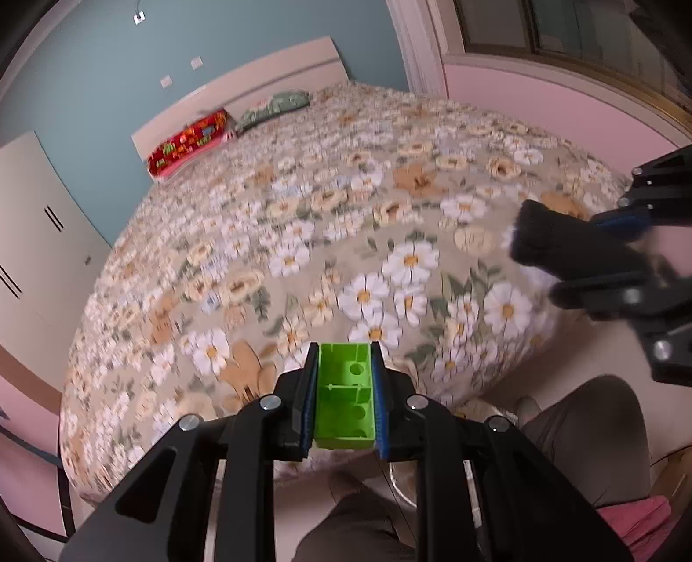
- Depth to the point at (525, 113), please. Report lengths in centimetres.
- The point at (525, 113) sits about 106.2cm away.
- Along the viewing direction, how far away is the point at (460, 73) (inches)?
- Somewhere near 52.4in.
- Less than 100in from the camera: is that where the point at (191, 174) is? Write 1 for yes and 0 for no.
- 1
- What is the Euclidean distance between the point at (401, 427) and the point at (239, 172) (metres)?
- They're about 1.064m apart.
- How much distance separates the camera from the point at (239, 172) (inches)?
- That's 36.5in.
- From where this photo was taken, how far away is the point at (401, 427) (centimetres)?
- The depth is 7.1cm.
